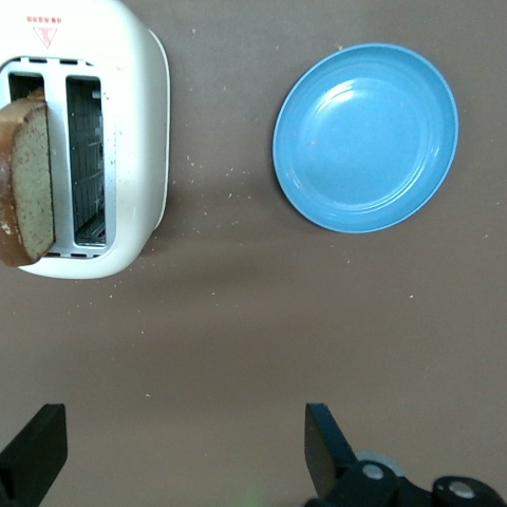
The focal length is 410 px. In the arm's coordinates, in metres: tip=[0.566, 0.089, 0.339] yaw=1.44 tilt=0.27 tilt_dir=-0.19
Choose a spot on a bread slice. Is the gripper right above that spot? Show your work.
Bread slice: pixel (13, 142)
Spot straight below the gripper: (208, 207)
Gap right in the image ~ -0.110 m
Gap up in the image ~ 0.097 m
Image right, in the arm's axes = (cos(yaw), sin(yaw)) = (cos(1.44), sin(1.44)) = (0.130, 0.991)
Image up, in the arm's axes = (-sin(yaw), cos(yaw)) = (-0.991, 0.130)
Move = gap right * image right + gap up * image up = -0.110 * (0.130, 0.991) + 0.097 * (-0.991, 0.130) = (-0.110, -0.096) m
New position = tip + move = (0.566, 0.089) + (-0.110, -0.096) = (0.456, -0.007) m
Distance to move = sqrt((-0.110)**2 + (-0.096)**2) = 0.146 m
Lined up (within 0.02 m)? 0.146 >= 0.02, so no
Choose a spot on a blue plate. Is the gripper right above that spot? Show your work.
Blue plate: pixel (364, 143)
Spot straight below the gripper: (208, 207)
Gap right in the image ~ 0.178 m
Gap up in the image ~ 0.073 m
Image right, in the arm's axes = (cos(yaw), sin(yaw)) = (cos(1.44), sin(1.44)) = (0.130, 0.991)
Image up, in the arm's axes = (-sin(yaw), cos(yaw)) = (-0.991, 0.130)
Move = gap right * image right + gap up * image up = 0.178 * (0.130, 0.991) + 0.073 * (-0.991, 0.130) = (-0.049, 0.186) m
New position = tip + move = (0.566, 0.089) + (-0.049, 0.186) = (0.517, 0.275) m
Distance to move = sqrt((-0.049)**2 + 0.186**2) = 0.192 m
Lined up (within 0.02 m)? 0.192 >= 0.02, so no
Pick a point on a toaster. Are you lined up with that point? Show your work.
Toaster: pixel (99, 66)
Spot straight below the gripper: (208, 207)
Gap right in the image ~ -0.071 m
Gap up in the image ~ 0.143 m
Image right, in the arm's axes = (cos(yaw), sin(yaw)) = (cos(1.44), sin(1.44)) = (0.130, 0.991)
Image up, in the arm's axes = (-sin(yaw), cos(yaw)) = (-0.991, 0.130)
Move = gap right * image right + gap up * image up = -0.071 * (0.130, 0.991) + 0.143 * (-0.991, 0.130) = (-0.151, -0.052) m
New position = tip + move = (0.566, 0.089) + (-0.151, -0.052) = (0.415, 0.037) m
Distance to move = sqrt((-0.151)**2 + (-0.052)**2) = 0.160 m
Lined up (within 0.02 m)? 0.160 >= 0.02, so no
